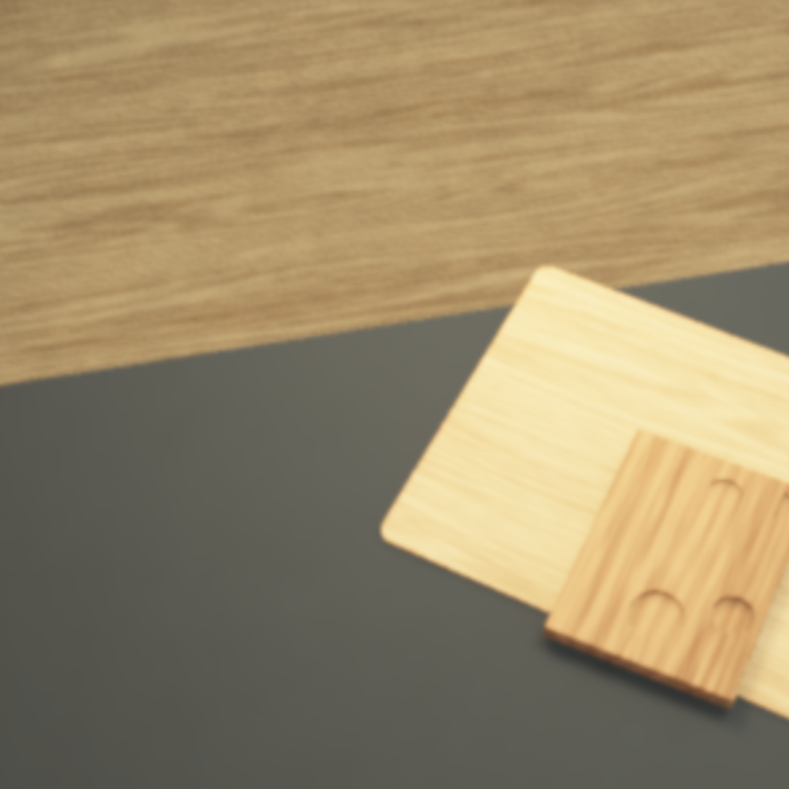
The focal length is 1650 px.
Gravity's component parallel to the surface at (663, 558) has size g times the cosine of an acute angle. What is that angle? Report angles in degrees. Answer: 90 deg.
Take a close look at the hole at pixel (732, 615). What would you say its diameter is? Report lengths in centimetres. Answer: 2.9 cm.
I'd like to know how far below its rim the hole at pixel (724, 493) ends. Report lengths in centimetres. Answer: 0.4 cm.
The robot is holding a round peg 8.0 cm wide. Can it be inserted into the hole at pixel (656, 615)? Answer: No.
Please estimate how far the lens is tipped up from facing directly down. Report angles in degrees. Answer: 34 deg.
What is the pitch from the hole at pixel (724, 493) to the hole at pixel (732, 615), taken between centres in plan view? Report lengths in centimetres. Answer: 9.4 cm.
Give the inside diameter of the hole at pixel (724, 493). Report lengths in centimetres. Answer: 2.4 cm.
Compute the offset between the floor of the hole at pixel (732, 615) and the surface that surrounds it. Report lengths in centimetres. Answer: 0.5 cm.
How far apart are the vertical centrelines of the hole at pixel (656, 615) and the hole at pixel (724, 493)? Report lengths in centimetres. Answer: 10.8 cm.
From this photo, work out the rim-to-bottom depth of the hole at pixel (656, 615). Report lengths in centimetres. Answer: 0.4 cm.
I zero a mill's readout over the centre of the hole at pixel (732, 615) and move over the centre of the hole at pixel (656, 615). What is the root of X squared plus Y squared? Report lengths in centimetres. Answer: 5.1 cm.
